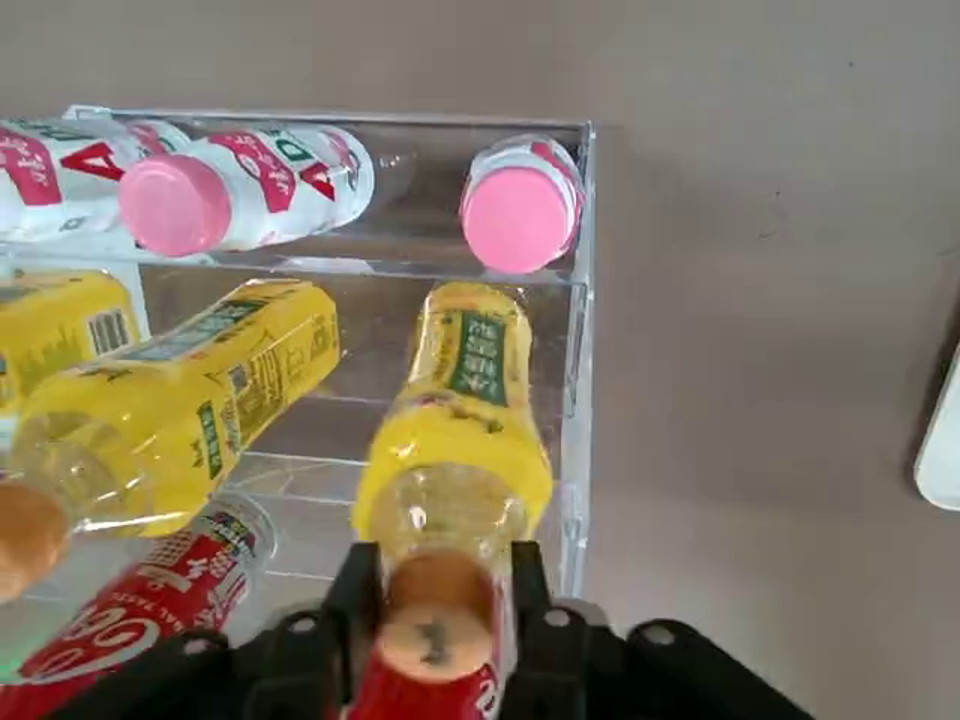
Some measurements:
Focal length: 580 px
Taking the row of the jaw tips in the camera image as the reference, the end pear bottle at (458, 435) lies above it.
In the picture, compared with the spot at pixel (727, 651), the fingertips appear higher.
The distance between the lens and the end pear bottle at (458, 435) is 18 centimeters.
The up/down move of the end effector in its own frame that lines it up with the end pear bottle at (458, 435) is 3 centimeters up.
